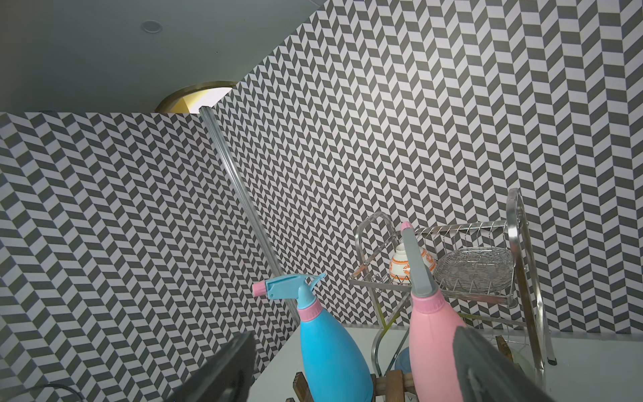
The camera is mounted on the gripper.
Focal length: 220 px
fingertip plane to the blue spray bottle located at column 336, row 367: 0.106 metres
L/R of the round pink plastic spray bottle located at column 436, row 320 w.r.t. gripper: right
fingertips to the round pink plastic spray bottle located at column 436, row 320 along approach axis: 0.085 metres
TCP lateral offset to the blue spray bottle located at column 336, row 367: left 0.003 metres
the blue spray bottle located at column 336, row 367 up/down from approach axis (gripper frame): down 0.202 metres
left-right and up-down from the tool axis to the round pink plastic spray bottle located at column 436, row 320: right 0.091 metres; down 0.095 metres
